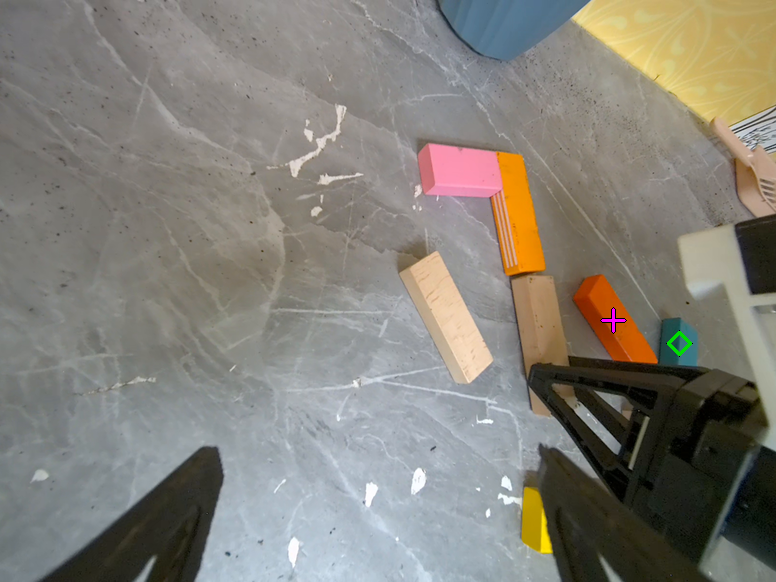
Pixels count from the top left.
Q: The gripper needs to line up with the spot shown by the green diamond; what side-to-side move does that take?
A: 27.6 cm to the right.
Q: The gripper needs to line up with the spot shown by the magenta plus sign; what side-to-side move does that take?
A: 19.3 cm to the right.
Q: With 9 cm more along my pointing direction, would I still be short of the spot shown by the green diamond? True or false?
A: True.
